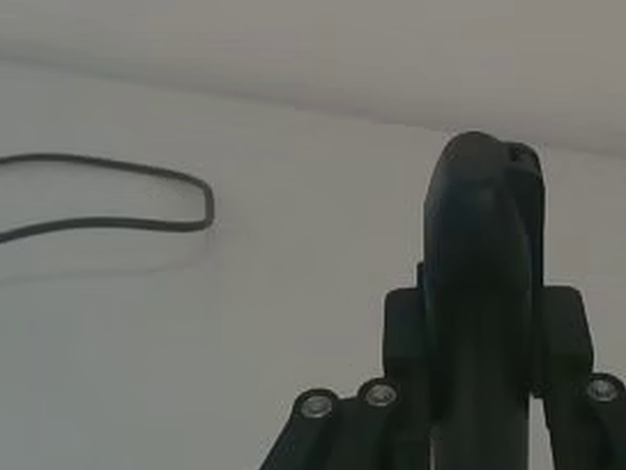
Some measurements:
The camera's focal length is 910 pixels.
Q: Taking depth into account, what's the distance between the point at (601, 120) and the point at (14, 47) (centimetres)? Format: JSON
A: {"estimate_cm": 47.2}
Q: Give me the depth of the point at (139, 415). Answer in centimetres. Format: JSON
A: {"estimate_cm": 38.8}
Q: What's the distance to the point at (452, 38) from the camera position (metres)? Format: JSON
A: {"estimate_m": 0.580}
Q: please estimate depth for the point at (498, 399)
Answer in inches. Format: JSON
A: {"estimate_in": 6.1}
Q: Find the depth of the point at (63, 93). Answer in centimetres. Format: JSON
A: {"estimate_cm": 68.7}
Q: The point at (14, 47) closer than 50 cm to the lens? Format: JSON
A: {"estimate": false}
